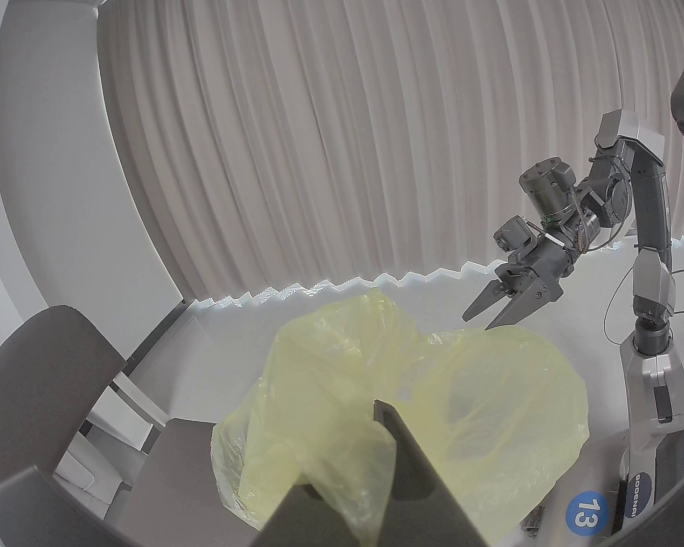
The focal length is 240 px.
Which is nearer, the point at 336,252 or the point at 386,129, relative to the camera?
the point at 386,129

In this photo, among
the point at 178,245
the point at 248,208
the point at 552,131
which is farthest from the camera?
the point at 178,245

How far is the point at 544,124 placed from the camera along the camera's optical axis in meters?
0.897

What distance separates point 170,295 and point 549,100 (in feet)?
9.516

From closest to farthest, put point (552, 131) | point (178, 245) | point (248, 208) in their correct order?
point (552, 131), point (248, 208), point (178, 245)

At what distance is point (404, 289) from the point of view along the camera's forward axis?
4.781 ft

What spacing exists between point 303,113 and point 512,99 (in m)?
1.101

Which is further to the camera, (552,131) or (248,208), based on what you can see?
(248,208)

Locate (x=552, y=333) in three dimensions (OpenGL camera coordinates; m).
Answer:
(0.953, -0.273, -0.845)

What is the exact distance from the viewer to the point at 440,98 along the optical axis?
0.989m

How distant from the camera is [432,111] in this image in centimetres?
103.2

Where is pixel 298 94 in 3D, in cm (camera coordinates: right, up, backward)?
(-24.7, 95.4, -111.7)

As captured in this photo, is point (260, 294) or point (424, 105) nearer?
point (424, 105)

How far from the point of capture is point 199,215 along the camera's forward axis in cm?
152.2

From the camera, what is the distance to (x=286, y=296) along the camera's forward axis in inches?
68.35

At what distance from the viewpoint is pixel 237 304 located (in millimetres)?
1824

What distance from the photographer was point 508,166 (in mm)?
1065

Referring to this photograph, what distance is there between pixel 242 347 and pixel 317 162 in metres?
1.144

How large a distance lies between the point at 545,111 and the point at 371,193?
1.077 meters

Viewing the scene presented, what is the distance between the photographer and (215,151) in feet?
4.398

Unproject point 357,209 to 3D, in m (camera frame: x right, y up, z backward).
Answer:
(0.086, 0.369, -1.371)

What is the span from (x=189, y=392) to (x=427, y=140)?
1826 mm

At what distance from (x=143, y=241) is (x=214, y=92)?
4.093ft
